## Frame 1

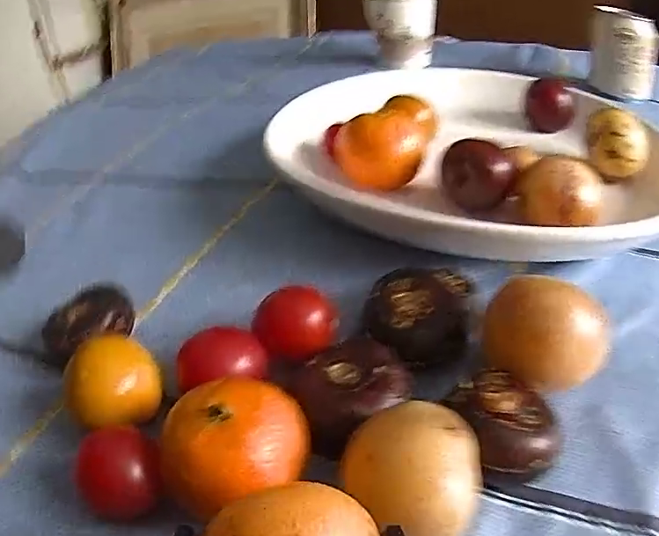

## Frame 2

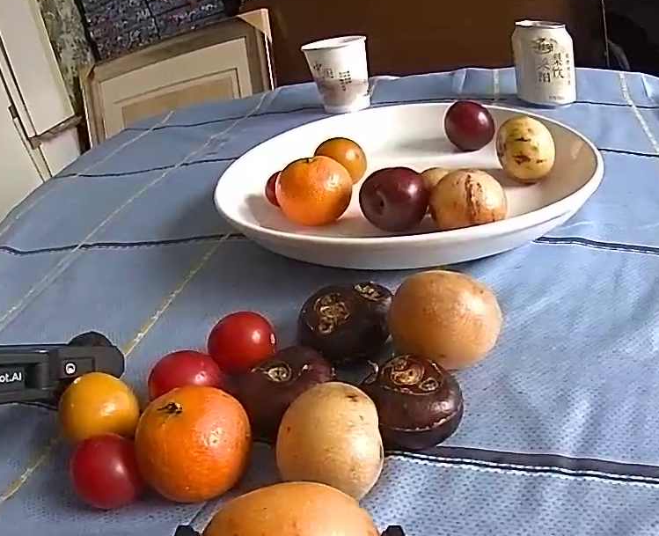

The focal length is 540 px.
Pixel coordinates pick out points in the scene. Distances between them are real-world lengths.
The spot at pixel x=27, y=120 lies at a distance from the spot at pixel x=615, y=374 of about 1.71 m.
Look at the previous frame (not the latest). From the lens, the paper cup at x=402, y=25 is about 0.52 m away.
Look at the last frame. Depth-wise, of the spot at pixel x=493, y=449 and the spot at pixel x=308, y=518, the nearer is the spot at pixel x=308, y=518.
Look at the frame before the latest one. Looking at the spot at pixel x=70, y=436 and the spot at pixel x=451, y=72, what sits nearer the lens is the spot at pixel x=70, y=436.
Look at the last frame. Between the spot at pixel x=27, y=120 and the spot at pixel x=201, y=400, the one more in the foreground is the spot at pixel x=201, y=400.
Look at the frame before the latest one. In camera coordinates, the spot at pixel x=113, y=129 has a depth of 0.48 m.
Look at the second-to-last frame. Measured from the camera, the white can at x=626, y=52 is 0.44 m away.
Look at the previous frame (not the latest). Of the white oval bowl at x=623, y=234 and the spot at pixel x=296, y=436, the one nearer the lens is the spot at pixel x=296, y=436.
